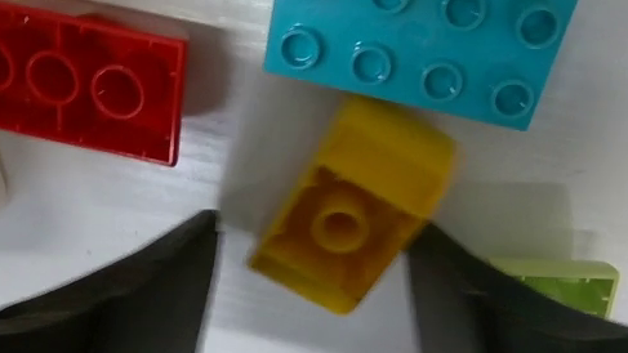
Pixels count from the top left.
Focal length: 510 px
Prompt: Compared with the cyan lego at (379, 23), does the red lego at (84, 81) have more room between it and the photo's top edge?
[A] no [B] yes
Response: B

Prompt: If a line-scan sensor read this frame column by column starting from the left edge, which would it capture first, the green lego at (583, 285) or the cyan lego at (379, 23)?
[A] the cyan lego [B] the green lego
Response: A

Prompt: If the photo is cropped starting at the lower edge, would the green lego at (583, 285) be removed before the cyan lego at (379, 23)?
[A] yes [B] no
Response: A

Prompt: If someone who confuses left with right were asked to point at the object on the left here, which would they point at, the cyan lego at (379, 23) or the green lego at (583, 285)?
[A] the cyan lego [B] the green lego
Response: B

